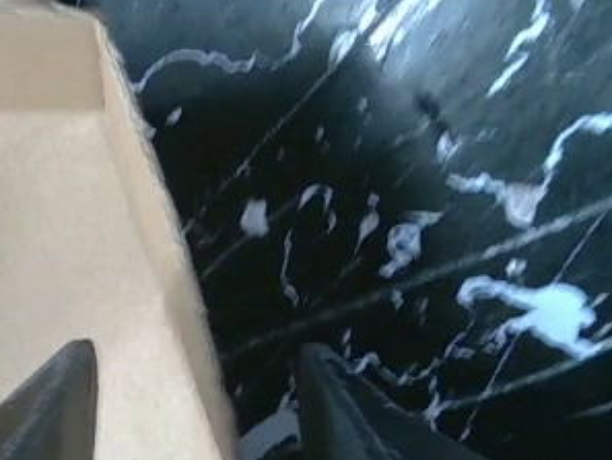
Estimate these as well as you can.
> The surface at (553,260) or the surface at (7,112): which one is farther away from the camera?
The surface at (7,112)
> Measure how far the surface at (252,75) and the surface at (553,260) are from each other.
61 millimeters
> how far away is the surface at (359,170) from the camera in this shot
142 millimeters
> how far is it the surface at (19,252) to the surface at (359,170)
89 millimeters
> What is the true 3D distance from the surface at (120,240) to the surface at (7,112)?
41 millimeters
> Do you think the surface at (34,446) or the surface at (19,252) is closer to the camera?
The surface at (34,446)
